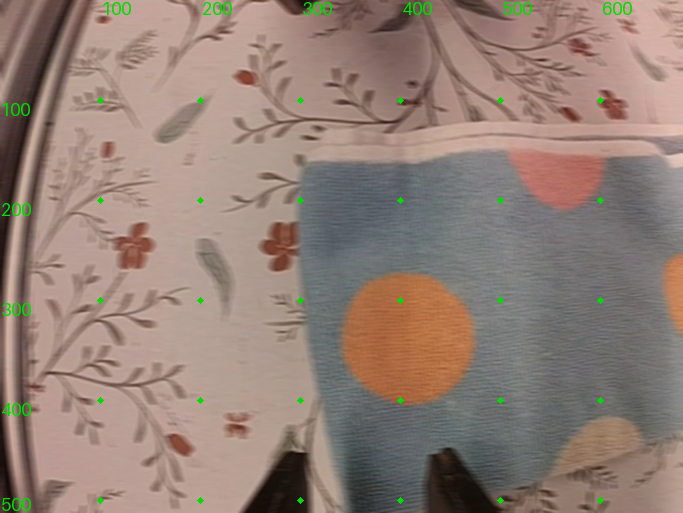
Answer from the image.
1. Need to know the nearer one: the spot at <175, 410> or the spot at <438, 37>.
The spot at <175, 410>
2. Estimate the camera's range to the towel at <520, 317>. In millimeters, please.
132 millimetres
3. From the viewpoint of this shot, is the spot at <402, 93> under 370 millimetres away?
Yes
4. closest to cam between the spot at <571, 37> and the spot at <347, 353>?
The spot at <347, 353>
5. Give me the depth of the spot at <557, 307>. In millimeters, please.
134 millimetres
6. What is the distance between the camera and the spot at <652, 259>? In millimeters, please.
137 millimetres
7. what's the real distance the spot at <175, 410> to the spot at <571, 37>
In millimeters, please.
251 millimetres
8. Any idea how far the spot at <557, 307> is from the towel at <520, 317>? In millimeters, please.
16 millimetres
